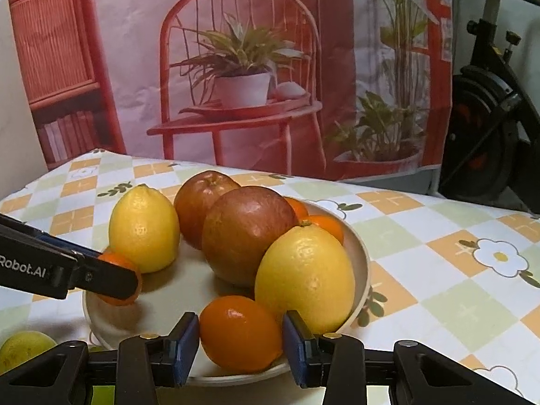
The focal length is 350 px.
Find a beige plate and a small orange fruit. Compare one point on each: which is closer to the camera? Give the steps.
Beige plate: at (188, 285), depth: about 25.5 cm
Small orange fruit: at (240, 336), depth: about 14.0 cm
Compare the depths: 14.0 < 25.5
Closer to the camera: small orange fruit
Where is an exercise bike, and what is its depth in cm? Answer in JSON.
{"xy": [486, 159], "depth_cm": 96.9}
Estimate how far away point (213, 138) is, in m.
0.871
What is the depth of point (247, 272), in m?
0.213
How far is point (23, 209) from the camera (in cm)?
42.4
